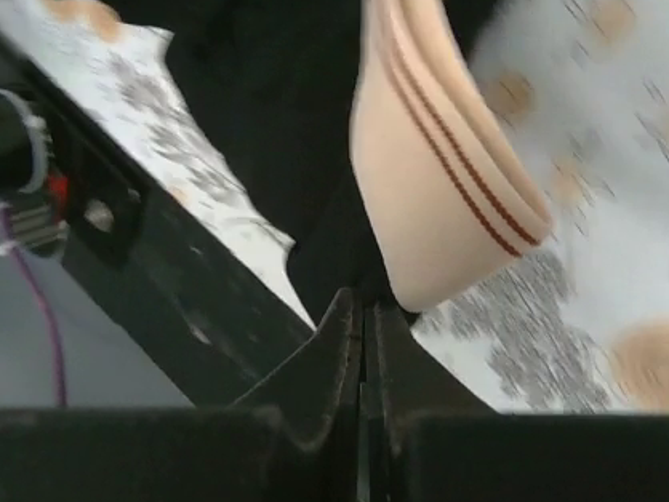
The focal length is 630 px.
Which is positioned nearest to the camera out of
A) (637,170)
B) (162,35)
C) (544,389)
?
(637,170)

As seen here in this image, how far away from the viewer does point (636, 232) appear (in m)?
0.211

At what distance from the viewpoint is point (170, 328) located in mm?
394

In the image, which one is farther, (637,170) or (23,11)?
(23,11)

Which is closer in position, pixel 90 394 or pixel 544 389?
pixel 544 389

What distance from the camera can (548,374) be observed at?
0.250 metres

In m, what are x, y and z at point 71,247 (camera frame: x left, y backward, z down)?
(0.176, -0.432, -0.003)

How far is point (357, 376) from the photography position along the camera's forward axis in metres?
0.094

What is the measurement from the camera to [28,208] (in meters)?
0.429

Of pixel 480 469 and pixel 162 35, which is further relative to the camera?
pixel 162 35

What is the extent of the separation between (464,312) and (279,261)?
0.100m

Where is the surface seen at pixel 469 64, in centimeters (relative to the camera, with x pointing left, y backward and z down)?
(-5.0, -22.6, -6.9)

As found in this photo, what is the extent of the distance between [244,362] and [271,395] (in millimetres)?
284

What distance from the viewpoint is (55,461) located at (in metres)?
0.034

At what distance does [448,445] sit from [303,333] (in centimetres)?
29.6

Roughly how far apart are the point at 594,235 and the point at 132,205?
0.259m

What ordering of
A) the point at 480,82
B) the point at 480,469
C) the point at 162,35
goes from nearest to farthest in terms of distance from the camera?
the point at 480,469
the point at 480,82
the point at 162,35

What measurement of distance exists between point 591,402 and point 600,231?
71mm

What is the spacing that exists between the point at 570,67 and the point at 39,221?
362 mm

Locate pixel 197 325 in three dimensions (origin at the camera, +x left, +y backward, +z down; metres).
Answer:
(0.080, -0.377, 0.043)

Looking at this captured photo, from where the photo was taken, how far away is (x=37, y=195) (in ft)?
1.358

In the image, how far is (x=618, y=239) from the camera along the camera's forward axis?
0.215 meters

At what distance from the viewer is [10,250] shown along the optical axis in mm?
477
